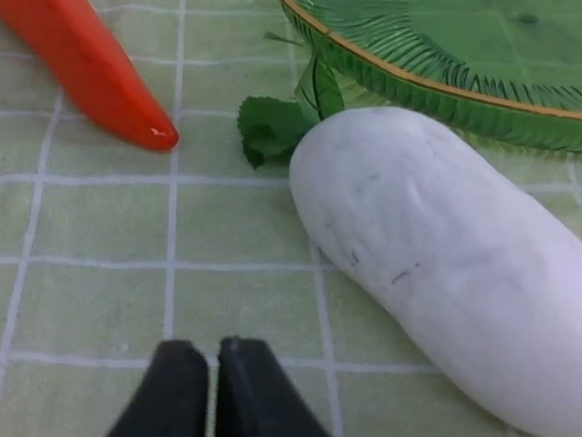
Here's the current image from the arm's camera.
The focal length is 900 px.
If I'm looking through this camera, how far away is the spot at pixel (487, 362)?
24.0 centimeters.
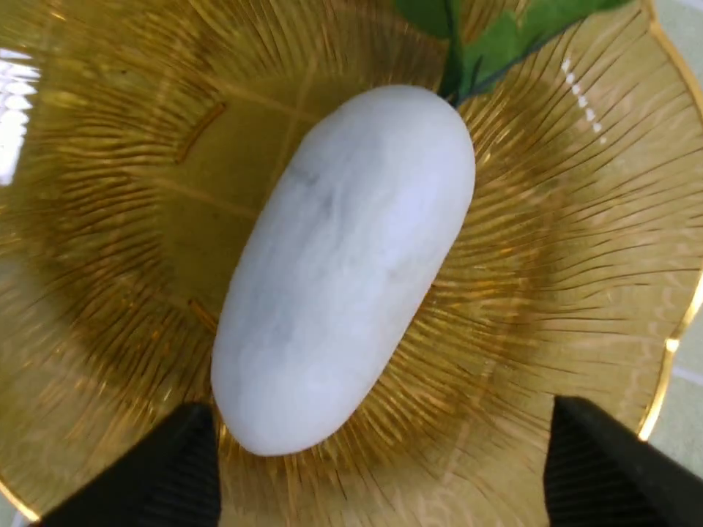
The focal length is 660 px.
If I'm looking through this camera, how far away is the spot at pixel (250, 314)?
18.2 centimeters.
